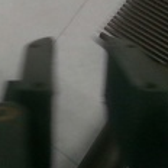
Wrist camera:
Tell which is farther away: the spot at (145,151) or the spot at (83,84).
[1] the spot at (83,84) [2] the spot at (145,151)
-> [1]
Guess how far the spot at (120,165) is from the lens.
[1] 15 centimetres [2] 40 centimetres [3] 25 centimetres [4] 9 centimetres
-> [1]
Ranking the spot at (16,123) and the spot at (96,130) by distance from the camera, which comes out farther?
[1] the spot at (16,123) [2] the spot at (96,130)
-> [2]
